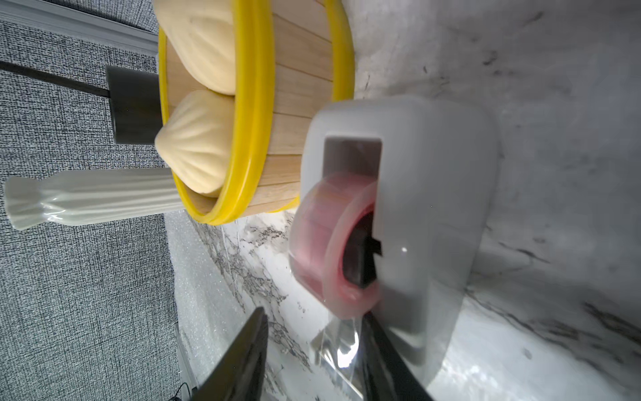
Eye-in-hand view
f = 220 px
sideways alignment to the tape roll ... right: 0.8 centimetres
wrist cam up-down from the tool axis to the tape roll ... up: 5.8 centimetres
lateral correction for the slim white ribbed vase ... left: 25.2 centimetres
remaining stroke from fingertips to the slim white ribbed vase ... 14.9 centimetres
